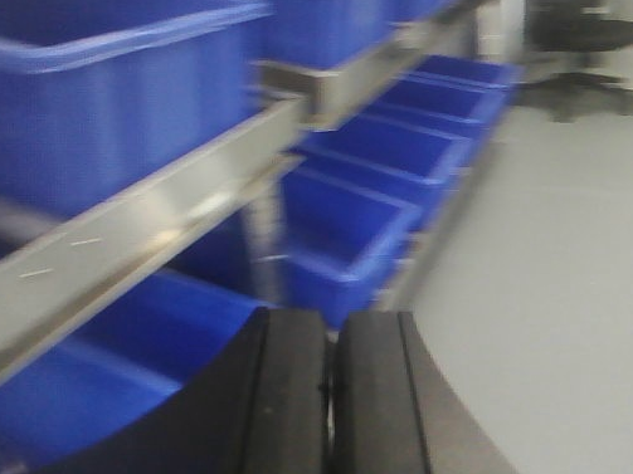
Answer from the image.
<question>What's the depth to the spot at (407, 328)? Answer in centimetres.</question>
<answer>I'd estimate 11.2 centimetres.</answer>
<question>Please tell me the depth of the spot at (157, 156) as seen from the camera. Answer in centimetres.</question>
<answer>67.0 centimetres.</answer>
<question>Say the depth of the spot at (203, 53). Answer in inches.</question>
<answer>It's about 27.2 inches away.</answer>
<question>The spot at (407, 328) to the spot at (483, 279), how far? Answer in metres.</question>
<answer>It's about 1.971 metres.</answer>
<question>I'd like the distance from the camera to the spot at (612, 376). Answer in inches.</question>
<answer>62.1 inches.</answer>
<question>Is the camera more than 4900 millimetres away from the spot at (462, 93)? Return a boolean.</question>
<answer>False</answer>
